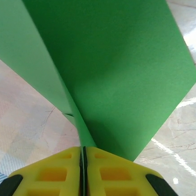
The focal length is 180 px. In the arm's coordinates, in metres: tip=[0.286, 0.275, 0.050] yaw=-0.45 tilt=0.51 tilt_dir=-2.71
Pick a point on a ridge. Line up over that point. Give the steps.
Ridge: pixel (56, 74)
Where the gripper would land: (98, 112)
Offset right in the image ≈ -0.027 m
Offset up in the image ≈ 0.021 m
Image right, in the arm's axes = (cos(yaw), sin(yaw)) = (cos(-0.45), sin(-0.45)) = (0.900, -0.435)
Image up, in the arm's axes = (-sin(yaw), cos(yaw)) = (0.435, 0.900)
Move = offset right * image right + offset up * image up = -0.027 * (0.900, -0.435) + 0.021 * (0.435, 0.900) = (-0.015, 0.031) m
Goal = tip + move = (0.286, 0.275) + (-0.015, 0.031) = (0.271, 0.306) m
Length of the move = sqrt((-0.015)^2 + 0.031^2) = 0.034 m
Lined up already (within 0.02 m)? 0.034 >= 0.02, so no
